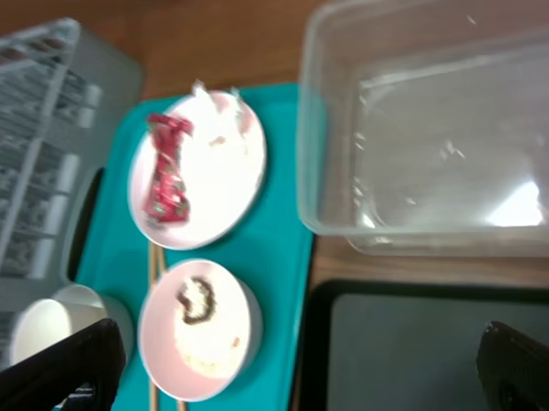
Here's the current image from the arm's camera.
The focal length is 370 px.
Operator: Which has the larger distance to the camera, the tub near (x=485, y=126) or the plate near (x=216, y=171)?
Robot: plate
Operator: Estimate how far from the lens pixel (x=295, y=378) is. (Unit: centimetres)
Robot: 31.7
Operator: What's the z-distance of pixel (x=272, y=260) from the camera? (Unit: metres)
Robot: 0.370
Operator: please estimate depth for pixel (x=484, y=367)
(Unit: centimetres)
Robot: 9.0
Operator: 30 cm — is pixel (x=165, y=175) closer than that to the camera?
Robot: no
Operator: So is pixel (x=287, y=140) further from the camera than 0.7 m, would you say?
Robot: no
